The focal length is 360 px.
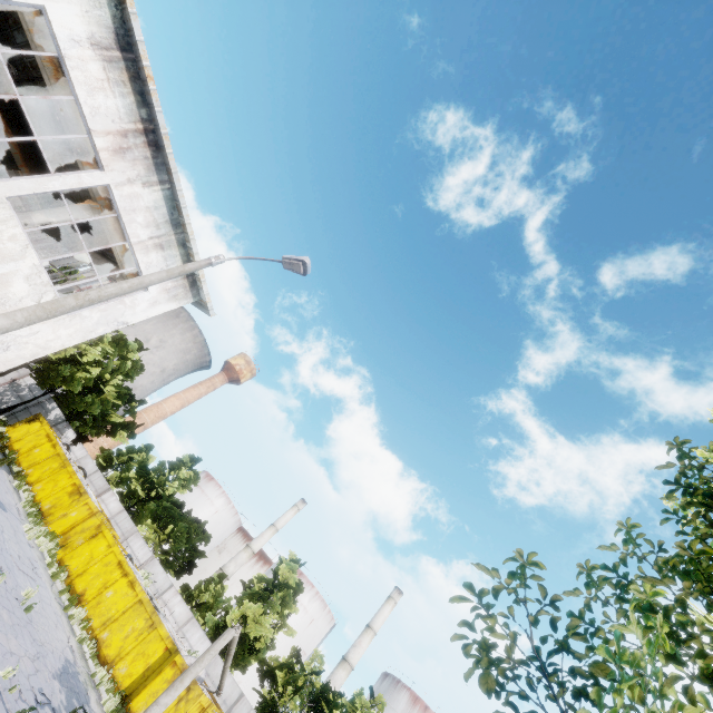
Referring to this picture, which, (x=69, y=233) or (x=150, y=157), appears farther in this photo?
(x=69, y=233)

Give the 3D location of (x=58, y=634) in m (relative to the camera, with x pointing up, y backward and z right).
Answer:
(-10.86, -13.93, -11.64)

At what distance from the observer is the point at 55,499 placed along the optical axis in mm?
22781

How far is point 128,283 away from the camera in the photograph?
8781 mm

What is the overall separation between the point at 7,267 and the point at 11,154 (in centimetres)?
1580

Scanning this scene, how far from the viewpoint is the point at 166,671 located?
1593 cm

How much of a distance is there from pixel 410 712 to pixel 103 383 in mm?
49316

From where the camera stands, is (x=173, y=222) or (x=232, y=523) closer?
(x=173, y=222)

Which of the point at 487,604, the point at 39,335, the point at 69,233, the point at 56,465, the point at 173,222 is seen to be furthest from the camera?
the point at 56,465

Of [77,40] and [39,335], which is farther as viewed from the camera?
[39,335]

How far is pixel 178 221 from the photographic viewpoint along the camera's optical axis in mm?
13328

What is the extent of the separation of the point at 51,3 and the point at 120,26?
157cm

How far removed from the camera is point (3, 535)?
1495cm

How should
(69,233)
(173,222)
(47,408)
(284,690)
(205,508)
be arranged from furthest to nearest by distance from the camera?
(205,508) → (47,408) → (284,690) → (69,233) → (173,222)

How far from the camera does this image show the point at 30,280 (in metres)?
10.8

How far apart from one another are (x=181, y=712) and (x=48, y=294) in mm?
17297

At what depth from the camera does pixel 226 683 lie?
68.9 feet

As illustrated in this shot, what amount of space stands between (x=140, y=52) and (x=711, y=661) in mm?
16785

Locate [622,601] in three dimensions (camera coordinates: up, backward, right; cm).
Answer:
(-294, -429, 320)

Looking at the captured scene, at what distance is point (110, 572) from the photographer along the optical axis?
19.3 metres

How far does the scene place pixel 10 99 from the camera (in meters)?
21.0

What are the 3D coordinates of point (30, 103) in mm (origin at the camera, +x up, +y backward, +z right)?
(13786, -19391, -17724)

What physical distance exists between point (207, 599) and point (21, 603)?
26.6 meters
